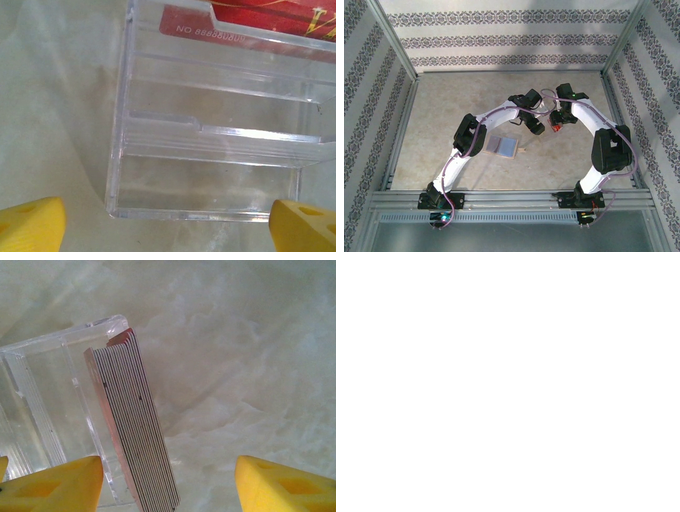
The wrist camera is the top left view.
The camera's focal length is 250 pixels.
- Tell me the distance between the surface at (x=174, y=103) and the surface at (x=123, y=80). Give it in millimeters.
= 28
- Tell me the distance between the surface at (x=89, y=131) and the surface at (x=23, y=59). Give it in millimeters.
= 45
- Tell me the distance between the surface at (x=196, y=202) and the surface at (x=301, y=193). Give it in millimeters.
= 63
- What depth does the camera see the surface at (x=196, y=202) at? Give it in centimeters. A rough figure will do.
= 13
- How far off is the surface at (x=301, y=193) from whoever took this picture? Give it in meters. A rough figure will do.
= 0.14
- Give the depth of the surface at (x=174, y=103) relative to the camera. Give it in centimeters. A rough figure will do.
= 13
